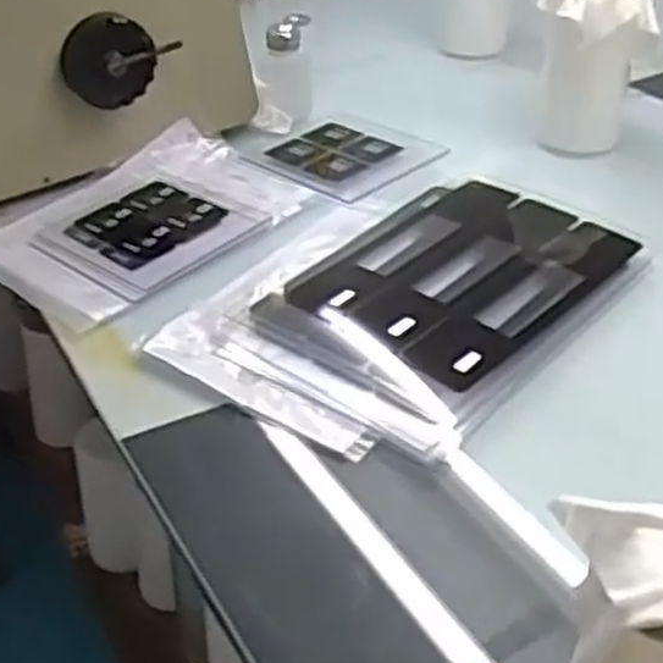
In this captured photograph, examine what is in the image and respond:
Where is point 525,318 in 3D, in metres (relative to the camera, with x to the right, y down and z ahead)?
(0.163, -0.012, 0.829)

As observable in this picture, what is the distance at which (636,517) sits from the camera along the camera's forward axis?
50.3cm

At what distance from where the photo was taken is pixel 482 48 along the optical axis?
4.583 ft

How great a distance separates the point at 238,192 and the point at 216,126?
136 mm

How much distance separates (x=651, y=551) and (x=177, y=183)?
0.708 m

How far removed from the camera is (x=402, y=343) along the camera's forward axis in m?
0.802

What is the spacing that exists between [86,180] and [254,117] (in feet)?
0.742

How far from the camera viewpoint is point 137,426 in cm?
74.5

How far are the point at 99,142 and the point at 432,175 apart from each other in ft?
1.245

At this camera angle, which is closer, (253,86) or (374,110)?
(253,86)

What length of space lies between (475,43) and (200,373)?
820 millimetres

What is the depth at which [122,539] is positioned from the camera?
1.455m

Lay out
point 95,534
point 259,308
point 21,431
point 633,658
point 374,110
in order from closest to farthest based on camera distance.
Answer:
1. point 633,658
2. point 259,308
3. point 374,110
4. point 95,534
5. point 21,431

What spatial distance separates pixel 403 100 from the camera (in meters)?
1.323

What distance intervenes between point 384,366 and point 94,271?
1.033ft

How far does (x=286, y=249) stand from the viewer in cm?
94.5

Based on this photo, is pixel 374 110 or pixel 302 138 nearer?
pixel 302 138

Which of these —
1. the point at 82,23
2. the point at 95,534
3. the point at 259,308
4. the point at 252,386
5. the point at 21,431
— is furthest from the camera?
the point at 21,431

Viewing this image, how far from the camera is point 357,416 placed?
74.7cm

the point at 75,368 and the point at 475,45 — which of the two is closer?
the point at 75,368

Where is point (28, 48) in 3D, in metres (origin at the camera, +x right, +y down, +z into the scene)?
(-0.313, -0.293, 0.962)

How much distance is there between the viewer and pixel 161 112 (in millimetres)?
1086

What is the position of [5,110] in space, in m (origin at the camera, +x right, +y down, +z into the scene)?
(-0.343, -0.232, 0.980)
